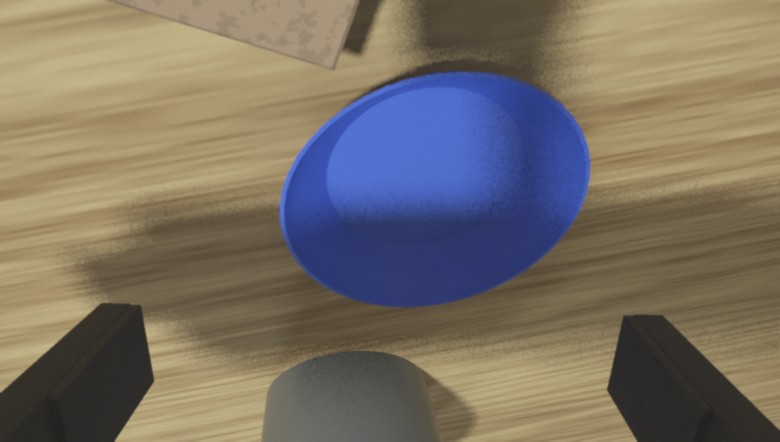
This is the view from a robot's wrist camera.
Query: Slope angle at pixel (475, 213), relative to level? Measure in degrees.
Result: Around 0°.
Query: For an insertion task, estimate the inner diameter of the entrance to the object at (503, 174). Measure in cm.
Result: Around 7 cm.
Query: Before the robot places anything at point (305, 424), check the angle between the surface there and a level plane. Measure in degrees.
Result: Around 86°.
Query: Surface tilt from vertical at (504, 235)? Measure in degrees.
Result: Around 39°.
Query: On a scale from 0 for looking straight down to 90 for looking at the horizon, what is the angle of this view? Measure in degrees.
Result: Around 45°.
